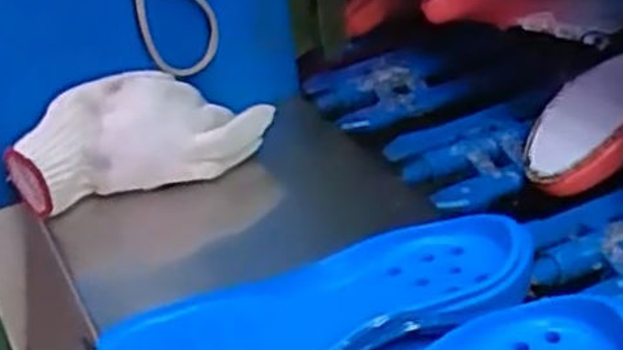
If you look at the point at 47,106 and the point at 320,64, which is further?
the point at 320,64

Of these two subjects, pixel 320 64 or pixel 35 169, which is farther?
pixel 320 64

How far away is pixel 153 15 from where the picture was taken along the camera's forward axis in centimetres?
67.2

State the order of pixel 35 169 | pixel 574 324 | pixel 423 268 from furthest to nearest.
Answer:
pixel 35 169 > pixel 423 268 > pixel 574 324

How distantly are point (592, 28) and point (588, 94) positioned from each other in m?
0.13

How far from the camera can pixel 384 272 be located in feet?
1.74

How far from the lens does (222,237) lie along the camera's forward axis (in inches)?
26.95

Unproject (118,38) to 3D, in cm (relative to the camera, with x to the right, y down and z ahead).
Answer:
(-14.2, -10.0, 66.8)

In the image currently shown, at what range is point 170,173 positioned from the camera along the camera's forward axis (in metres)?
0.65

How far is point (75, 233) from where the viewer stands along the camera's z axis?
2.199 feet

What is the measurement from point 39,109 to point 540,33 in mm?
429

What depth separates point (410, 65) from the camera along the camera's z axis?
843 mm

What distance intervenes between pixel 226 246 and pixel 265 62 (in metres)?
0.17

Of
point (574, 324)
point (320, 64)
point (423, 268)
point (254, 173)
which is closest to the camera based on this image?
point (574, 324)

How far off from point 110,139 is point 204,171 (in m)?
0.07

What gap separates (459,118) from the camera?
0.77 meters

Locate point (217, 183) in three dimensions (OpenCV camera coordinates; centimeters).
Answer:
(-7.1, 0.6, 69.0)

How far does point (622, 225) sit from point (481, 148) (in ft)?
0.43

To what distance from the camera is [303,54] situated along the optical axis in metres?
0.84

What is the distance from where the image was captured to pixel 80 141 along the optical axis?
644mm

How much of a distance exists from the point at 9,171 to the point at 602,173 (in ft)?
1.38

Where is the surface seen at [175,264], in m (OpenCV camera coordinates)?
(-0.100, 0.066, 0.676)

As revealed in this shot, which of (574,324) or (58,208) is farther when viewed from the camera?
(58,208)
